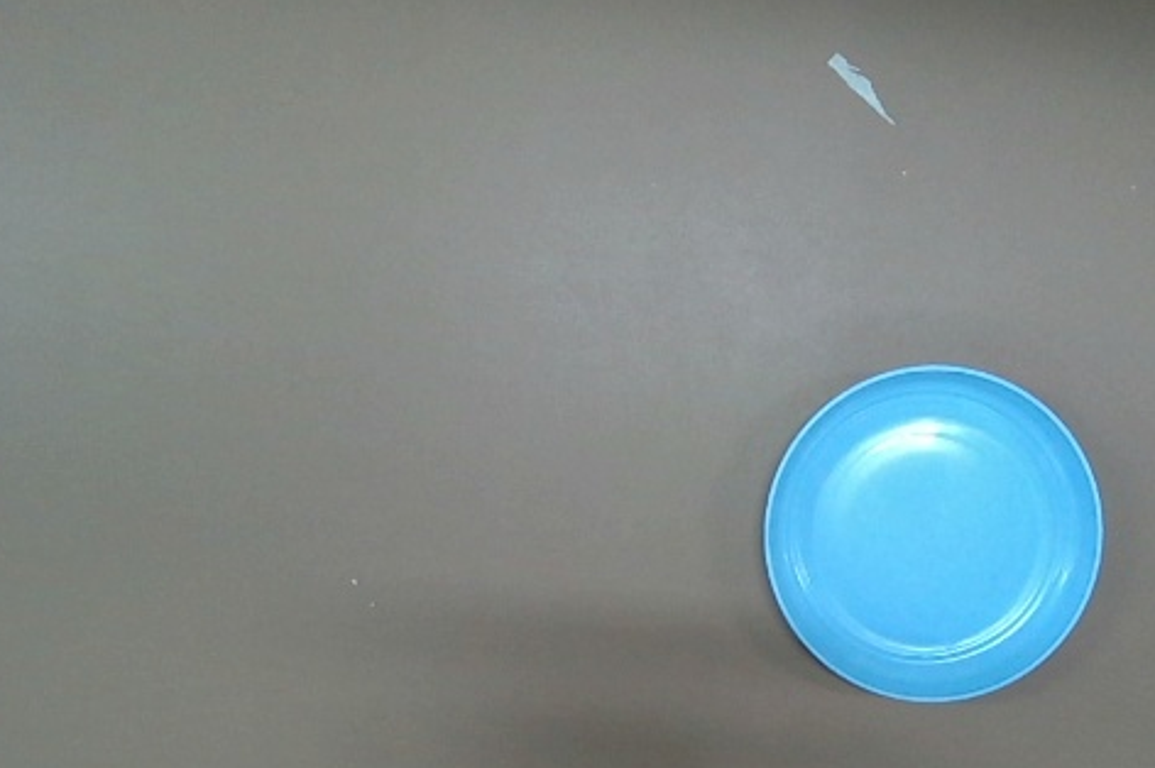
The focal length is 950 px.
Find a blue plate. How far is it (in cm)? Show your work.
Location: (935, 502)
Edge pixels: (767, 534), (1102, 534)
Size in the image = 1102 - 767 = 335 px
Actual size ≈ 19.5 cm
Distance = focal length * actual size / size in the image = 950 * 19.5 / 335 = 55.3 cm
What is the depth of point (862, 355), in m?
0.57
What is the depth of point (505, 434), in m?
0.57
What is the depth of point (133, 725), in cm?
58.3
